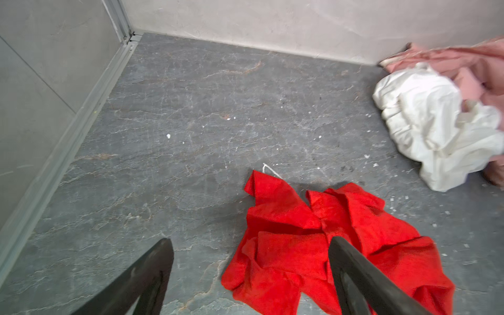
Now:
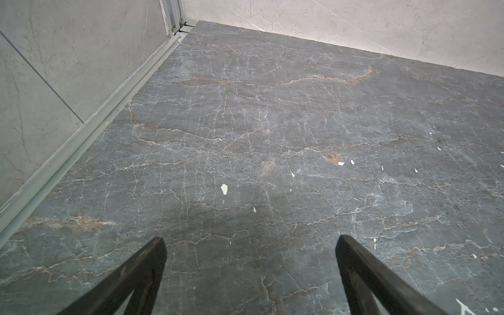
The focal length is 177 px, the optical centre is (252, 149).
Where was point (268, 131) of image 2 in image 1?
[191, 107]
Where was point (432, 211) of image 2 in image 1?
[266, 135]
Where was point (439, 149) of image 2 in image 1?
[281, 107]
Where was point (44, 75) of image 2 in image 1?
[52, 87]
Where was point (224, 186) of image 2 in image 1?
[168, 134]
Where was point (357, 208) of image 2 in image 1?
[231, 137]
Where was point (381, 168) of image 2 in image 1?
[248, 119]
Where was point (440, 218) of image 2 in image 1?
[268, 137]
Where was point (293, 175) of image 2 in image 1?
[203, 126]
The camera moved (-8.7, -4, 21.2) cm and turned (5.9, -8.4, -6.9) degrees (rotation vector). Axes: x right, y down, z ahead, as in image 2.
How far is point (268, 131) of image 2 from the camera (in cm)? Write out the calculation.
Match in image 1: (191, 107)
Lens distortion: small
With the camera's turn undone = (191, 107) rotated by (-5.9, 8.4, 6.9) degrees = (224, 122)
Disparity in x = 224 − 268 = -44 px
Pixels from centre = 224 − 252 = -28 px
Depth = (focal length × move right − pixels from centre × move ahead) ÷ disparity = (177 × (-8.7) − (-28) × 21.2) ÷ (-44) = (-1539.9 − (-593.6)) ÷ (-44) = -946.3 ÷ (-44) = 21.5 cm
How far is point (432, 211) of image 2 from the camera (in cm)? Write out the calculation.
Match in image 1: (266, 135)
Lens distortion: small
With the camera's turn undone = (266, 135) rotated by (-5.9, 8.4, 6.9) degrees = (293, 157)
Disparity in x = 293 − 432 = -139 px
Pixels from centre = 293 − 252 = 41 px
Depth = (focal length × move right − pixels from centre × move ahead) ÷ disparity = (177 × (-8.7) − 41 × 21.2) ÷ (-139) = (-1539.9 − 869.2) ÷ (-139) = -2409.1 ÷ (-139) = 17.3 cm
